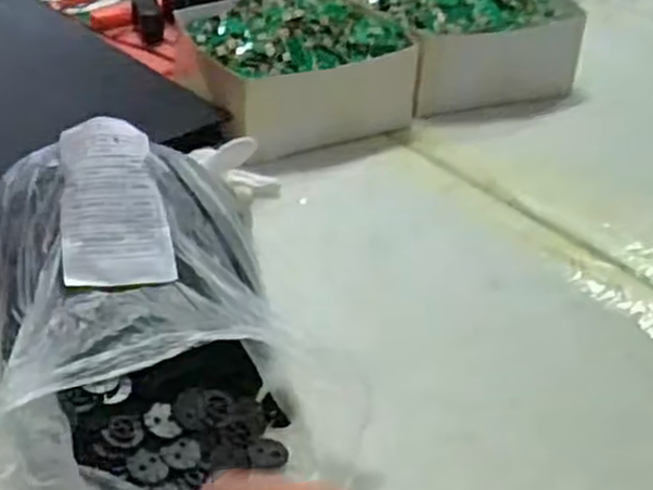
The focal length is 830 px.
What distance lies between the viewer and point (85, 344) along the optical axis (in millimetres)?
463

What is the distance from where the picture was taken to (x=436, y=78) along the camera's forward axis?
2.961 feet

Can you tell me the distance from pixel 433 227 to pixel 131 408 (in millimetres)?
331

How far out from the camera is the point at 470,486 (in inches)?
21.09

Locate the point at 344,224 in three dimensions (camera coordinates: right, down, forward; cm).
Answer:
(1.3, -1.8, 74.5)

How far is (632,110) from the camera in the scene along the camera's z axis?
1.008 m

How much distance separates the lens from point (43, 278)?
492mm

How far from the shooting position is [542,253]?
74.1cm

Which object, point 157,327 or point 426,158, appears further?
point 426,158

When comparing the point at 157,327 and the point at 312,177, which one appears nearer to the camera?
the point at 157,327

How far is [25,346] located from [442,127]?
1.859ft

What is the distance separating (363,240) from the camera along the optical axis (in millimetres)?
722

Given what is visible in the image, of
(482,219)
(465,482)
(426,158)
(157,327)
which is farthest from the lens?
(426,158)

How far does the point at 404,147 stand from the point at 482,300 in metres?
0.249

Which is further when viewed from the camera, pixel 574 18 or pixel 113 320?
pixel 574 18

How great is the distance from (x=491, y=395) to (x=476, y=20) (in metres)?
0.490

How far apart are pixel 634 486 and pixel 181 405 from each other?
28.7cm

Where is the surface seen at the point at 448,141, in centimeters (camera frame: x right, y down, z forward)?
(12.3, -10.8, 89.8)

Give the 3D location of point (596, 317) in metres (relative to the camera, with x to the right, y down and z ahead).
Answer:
(0.202, 0.056, 0.678)

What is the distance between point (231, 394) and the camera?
1.769 feet

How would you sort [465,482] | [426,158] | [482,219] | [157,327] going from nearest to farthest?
1. [157,327]
2. [465,482]
3. [482,219]
4. [426,158]

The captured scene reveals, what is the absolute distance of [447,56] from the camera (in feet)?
2.939

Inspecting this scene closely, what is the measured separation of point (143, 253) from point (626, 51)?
792 mm
